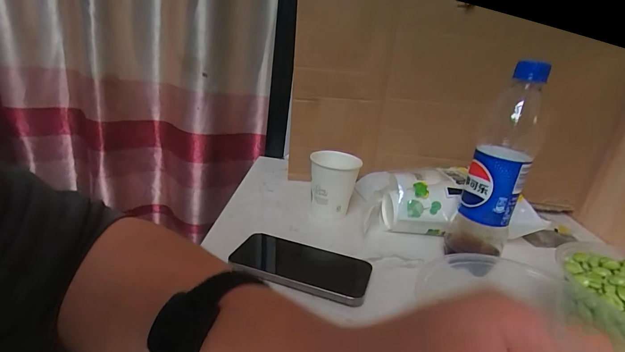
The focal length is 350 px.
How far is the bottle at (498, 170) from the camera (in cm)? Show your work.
Endpoints: (536, 60), (471, 252)
Physical size ~ 22.9 cm
Size in pixels = sqrt((536 - 471)**2 + (252 - 60)**2) = 203 px
Depth = focal length * physical size / size in pixels = 350 * 22.9 / 203 = 39.5 cm
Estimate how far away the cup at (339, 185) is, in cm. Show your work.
Endpoints: (335, 150), (335, 220)
Physical size ~ 9.9 cm
Size in pixels = 220 - 150 = 70 px
Depth = focal length * physical size / size in pixels = 350 * 9.9 / 70 = 49.5 cm
